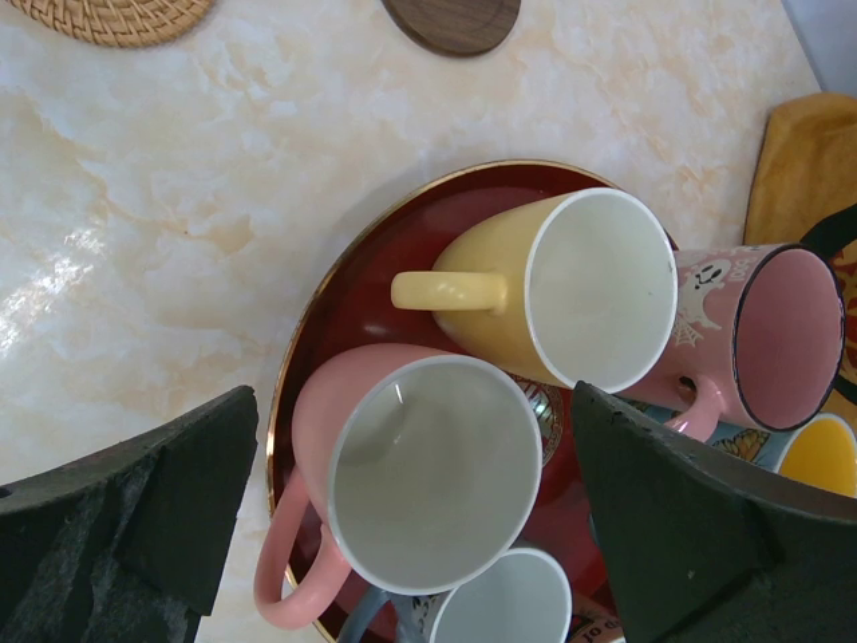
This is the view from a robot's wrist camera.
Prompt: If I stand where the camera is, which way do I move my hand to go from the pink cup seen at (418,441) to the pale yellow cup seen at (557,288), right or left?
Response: right

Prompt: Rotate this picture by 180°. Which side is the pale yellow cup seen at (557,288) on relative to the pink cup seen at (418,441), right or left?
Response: left

